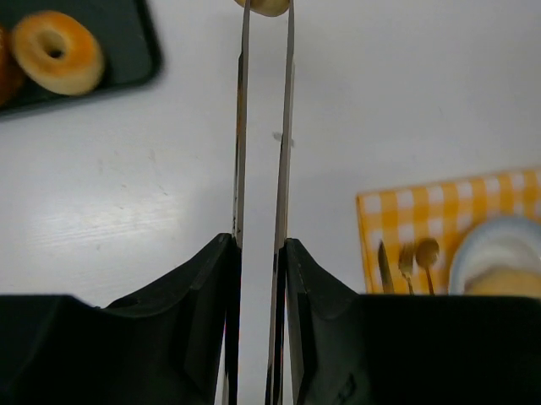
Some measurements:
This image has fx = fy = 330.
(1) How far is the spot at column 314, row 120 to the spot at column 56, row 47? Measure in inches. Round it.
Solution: 13
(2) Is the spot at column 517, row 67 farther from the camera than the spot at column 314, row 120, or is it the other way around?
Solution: spot at column 517, row 67
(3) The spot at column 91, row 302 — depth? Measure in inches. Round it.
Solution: 16
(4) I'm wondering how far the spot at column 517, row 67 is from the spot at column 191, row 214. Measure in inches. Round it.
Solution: 23
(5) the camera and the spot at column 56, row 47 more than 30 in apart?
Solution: no
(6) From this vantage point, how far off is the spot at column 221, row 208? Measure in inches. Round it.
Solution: 17
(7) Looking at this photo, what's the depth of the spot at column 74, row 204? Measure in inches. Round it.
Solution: 16
